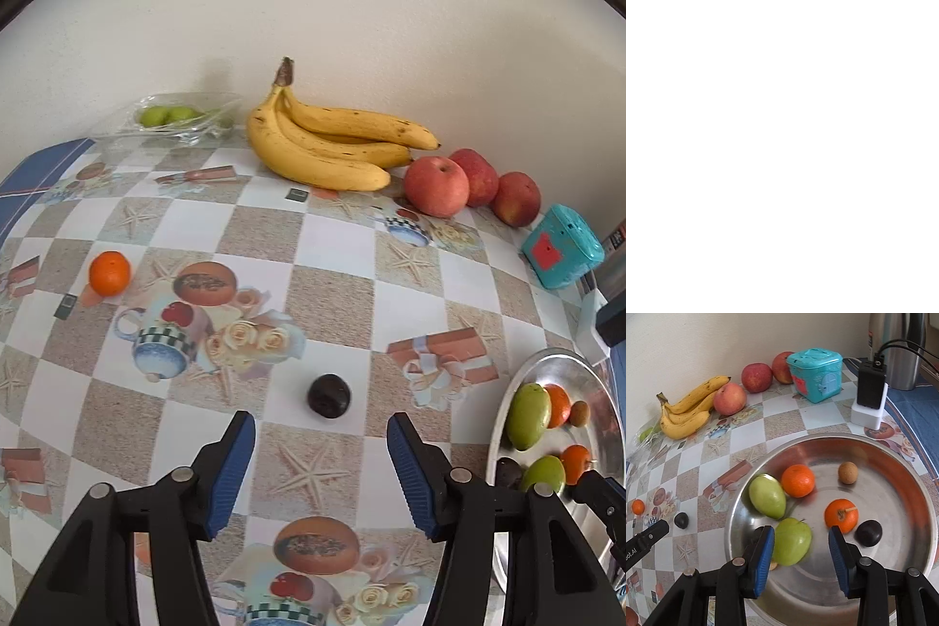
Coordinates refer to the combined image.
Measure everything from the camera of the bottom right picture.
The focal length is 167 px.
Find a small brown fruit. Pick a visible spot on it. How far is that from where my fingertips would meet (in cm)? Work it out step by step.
Where the fingertips would meet: pixel (801, 533), depth ≈ 12.9 cm
Small brown fruit: pixel (847, 472), depth ≈ 19.0 cm
Ahead = object depth − fingertip depth = 19.0 − 12.9 = 6.1 cm
Right of the fingertips ≈ 5.4 cm
Down from the fingertips ≈ -5.4 cm
Total distance = √(ahead² + right² + down²) = √(6.1² + 5.4² + (-5.4)²) = 9.8 cm
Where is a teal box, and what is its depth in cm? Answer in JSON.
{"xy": [815, 373], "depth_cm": 22.1}
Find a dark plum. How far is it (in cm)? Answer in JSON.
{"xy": [869, 532], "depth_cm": 15.5}
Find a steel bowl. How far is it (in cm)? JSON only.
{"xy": [887, 474], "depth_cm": 18.7}
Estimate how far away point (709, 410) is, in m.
0.329
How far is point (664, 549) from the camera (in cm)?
21.2
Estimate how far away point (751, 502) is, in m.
0.199
